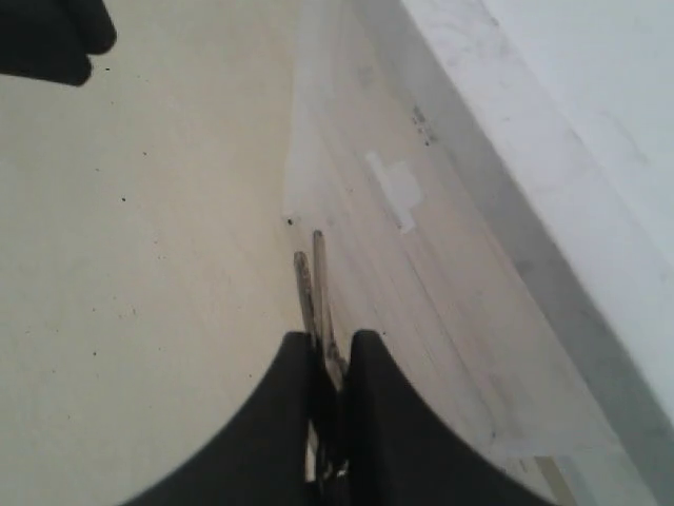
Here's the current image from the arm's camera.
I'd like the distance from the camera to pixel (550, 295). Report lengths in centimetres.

Depth: 11.1 cm.

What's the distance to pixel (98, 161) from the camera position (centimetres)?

Approximately 36.2 cm.

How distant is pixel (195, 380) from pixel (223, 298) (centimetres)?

My estimate is 5.1 cm.

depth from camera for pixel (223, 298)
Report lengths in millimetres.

Its depth is about 331 mm.

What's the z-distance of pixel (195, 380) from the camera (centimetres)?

It's 30.9 cm away.

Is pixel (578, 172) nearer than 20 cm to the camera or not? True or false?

True.

